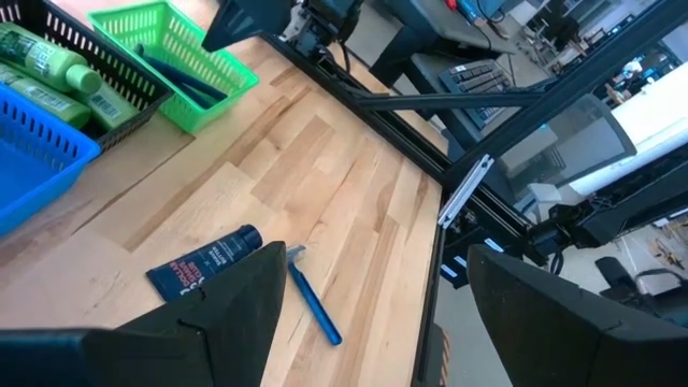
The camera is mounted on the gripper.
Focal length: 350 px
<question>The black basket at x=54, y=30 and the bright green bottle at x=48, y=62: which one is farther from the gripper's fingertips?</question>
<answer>The black basket.</answer>
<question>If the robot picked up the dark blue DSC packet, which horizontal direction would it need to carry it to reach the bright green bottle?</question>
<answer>Left.</answer>
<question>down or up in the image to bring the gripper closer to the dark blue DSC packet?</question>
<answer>Down.</answer>
